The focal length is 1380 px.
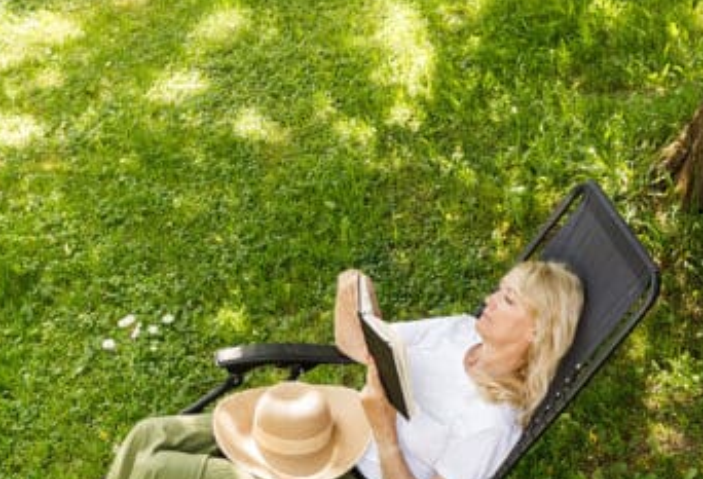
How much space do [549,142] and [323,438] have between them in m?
2.35

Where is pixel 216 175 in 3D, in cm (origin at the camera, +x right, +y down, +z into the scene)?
(-59, -28, 600)

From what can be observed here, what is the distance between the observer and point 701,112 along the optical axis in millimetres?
5295

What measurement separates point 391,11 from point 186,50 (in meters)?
1.05

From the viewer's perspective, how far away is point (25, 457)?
470cm

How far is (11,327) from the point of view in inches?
206

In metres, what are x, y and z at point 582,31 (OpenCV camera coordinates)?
(1.08, -0.97, 6.50)

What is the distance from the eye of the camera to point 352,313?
14.2 feet

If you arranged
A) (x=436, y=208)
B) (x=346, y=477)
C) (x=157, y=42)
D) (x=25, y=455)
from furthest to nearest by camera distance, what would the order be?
(x=157, y=42) > (x=436, y=208) > (x=25, y=455) > (x=346, y=477)

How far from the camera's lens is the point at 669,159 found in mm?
5493

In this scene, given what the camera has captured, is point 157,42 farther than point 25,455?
Yes

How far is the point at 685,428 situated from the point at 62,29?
3.99 m

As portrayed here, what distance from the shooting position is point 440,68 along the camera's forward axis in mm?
6446

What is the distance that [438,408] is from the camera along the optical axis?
4.06 meters

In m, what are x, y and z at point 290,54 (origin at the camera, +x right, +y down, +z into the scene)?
(-0.30, -0.90, 6.73)

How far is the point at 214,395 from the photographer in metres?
4.38

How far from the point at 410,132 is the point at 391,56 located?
2.12 ft

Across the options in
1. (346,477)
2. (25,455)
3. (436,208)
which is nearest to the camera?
(346,477)

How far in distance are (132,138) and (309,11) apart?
133 centimetres

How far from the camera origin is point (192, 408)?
4389 millimetres

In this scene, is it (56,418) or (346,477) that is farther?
(56,418)

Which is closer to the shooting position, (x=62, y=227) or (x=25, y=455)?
(x=25, y=455)

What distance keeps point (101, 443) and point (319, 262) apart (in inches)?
47.7
